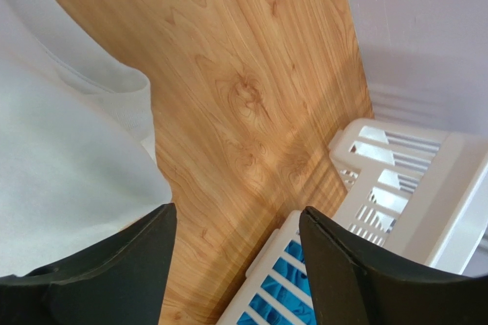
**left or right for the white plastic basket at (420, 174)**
Right

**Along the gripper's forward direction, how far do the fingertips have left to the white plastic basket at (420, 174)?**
About 0.089 m

